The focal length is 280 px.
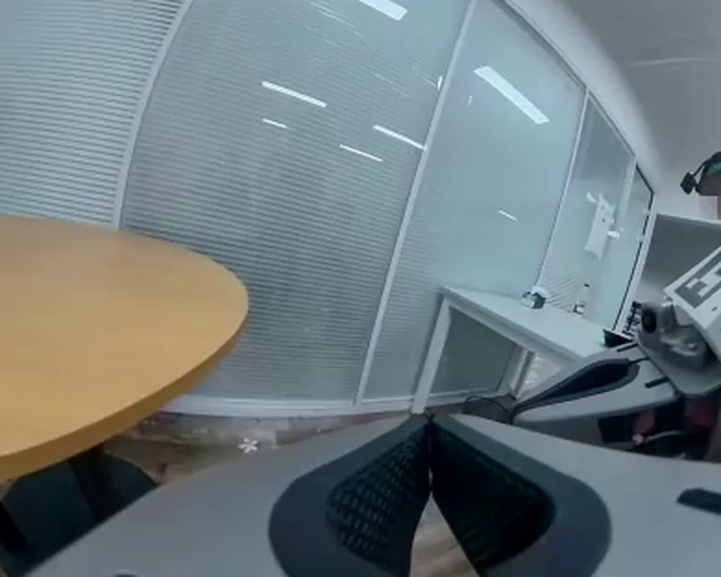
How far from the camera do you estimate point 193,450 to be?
0.948 meters

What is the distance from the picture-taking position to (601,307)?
6.872ft

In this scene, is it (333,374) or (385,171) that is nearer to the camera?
(385,171)

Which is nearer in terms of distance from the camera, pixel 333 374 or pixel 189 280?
pixel 189 280

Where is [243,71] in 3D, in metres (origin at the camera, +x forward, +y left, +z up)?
(0.850, 0.457, 0.758)

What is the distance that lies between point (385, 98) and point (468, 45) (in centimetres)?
56.2

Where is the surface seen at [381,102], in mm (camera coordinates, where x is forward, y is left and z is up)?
(1021, -57, 760)

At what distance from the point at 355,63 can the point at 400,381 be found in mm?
1511

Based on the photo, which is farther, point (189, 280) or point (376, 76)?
point (376, 76)

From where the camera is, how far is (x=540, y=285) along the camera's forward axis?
5.317ft

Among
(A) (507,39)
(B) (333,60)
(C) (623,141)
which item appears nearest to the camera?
(B) (333,60)

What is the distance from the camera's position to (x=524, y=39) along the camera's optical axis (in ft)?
3.511

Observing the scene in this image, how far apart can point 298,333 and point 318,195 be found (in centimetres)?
57.9

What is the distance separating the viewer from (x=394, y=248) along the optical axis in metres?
1.232

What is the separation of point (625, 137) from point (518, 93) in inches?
59.29

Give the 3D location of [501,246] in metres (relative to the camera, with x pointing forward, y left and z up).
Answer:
(1.424, -0.789, 0.239)

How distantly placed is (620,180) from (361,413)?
279.8cm

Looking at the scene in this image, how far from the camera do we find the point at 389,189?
1146mm

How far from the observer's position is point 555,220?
1.511 meters

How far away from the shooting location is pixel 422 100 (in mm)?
1060

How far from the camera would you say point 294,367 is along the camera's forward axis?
1.253m

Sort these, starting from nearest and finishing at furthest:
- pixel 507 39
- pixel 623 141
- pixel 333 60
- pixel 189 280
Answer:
1. pixel 189 280
2. pixel 333 60
3. pixel 507 39
4. pixel 623 141

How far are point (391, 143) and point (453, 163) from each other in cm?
32.8
